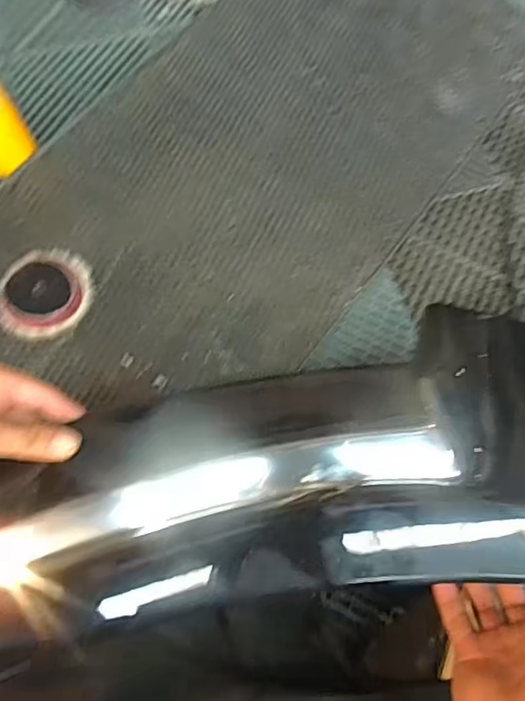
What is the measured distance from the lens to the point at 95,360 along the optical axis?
630mm

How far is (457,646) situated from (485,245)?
0.49m

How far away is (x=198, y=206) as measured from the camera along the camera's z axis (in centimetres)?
70.1

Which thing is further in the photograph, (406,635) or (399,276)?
(399,276)

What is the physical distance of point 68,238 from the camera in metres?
0.69

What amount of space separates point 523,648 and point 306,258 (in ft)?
1.54

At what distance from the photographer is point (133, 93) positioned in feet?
2.52

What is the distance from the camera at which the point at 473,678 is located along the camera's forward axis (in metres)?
0.32

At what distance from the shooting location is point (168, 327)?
0.64 meters

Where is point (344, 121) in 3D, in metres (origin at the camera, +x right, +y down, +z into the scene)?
(0.114, -0.305, 0.726)

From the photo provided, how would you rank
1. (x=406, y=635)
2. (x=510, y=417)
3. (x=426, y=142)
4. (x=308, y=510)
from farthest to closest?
(x=426, y=142) → (x=406, y=635) → (x=510, y=417) → (x=308, y=510)

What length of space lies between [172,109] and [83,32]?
21.3 cm

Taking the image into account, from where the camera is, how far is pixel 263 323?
25.16 inches

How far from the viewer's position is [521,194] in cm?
69.7

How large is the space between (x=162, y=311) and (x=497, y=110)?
530 mm

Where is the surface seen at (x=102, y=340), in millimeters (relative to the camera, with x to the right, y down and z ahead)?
(-178, -10, 636)

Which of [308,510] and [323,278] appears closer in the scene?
[308,510]

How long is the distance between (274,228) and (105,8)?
0.45 m

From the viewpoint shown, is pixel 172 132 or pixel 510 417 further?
pixel 172 132

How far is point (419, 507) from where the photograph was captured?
33.8 cm

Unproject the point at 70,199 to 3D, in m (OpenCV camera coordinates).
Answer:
(-0.235, -0.187, 0.711)

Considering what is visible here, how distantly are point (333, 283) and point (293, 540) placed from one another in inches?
15.00

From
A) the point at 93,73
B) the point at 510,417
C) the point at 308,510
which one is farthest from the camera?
the point at 93,73
